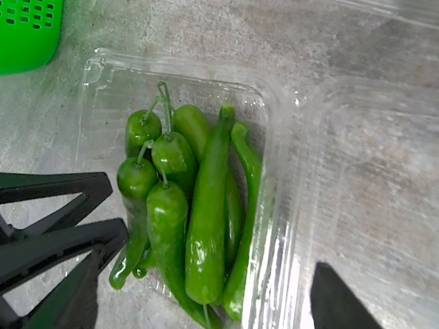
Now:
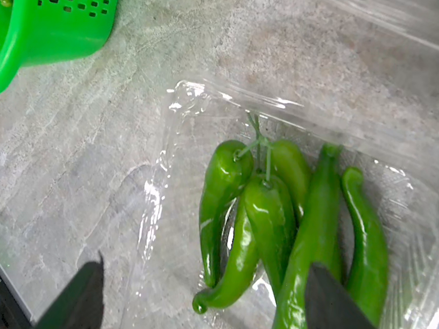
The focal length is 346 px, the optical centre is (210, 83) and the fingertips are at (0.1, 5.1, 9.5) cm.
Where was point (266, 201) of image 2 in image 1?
[168, 152]
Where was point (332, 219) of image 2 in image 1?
[221, 164]
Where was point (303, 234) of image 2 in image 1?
[199, 180]
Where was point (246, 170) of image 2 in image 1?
[153, 132]
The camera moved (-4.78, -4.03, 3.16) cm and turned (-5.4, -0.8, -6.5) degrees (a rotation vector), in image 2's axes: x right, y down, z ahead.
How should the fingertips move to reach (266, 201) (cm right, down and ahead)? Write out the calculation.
In image 1: (168, 152)
Lens distortion: small
Without the rotation = (168, 152) rotated by (5.4, 0.8, 6.5) degrees = (168, 114)
Disparity in x = 168 - 266 = -98 px
Pixels from centre = 168 - 210 = -42 px
Depth = (focal length × move right - pixels from centre × move ahead) / disparity = (346 × (-4.78) - (-42) × 3.16) / (-98) = (-1653.88 - (-132.72)) / (-98) = -1521.16 / (-98) = 15.5 cm
Right of the camera ≈ 2.5 cm
Down from the camera ≈ 5.0 cm
From the fingertips = (right, down, depth) - fingertips = (2.5, 5.0, 15.5) - (0.1, 5.1, 9.5) = (2.4, -0.1, 6.0) cm
Between the fingers? no
